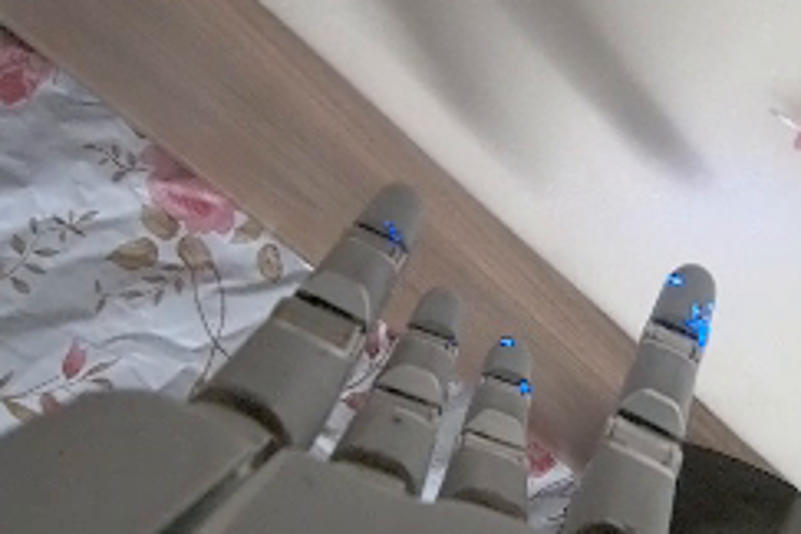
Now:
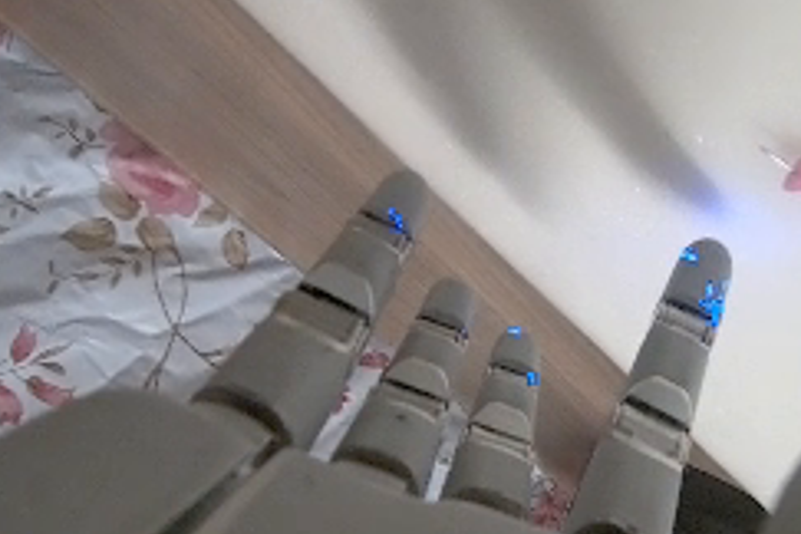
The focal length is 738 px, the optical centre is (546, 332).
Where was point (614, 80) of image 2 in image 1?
[629, 58]
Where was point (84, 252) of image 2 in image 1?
[128, 271]
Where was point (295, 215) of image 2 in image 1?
[323, 223]
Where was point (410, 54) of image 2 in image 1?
[436, 50]
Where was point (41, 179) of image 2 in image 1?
[87, 204]
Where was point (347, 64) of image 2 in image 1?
[377, 65]
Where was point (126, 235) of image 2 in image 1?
[167, 254]
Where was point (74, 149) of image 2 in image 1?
[116, 174]
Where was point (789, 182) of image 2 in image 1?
[798, 141]
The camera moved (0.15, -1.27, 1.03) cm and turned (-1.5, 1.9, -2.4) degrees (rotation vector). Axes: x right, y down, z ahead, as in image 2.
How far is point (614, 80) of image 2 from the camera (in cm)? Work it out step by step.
In image 1: (629, 58)
Lens distortion: small, but non-square pixels can throw off triangulation
Depth by eye ≈ 17.4 cm
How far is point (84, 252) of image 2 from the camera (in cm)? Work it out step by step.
In image 1: (128, 271)
Lens distortion: small
Corrected for the turn = (128, 271) rotated by (1.5, -1.9, 2.4) degrees = (97, 232)
Parallax in y = 232 - 252 = -20 px
Pixels from centre = 232 - 332 = -100 px
Depth = (focal length * move down - pixels from centre * move ahead) / parallax = (738 * (-1.27) - (-100) * 1.03) / (-20) = (-937.26 - (-103)) / (-20) = -834.26 / (-20) = 41.7 cm
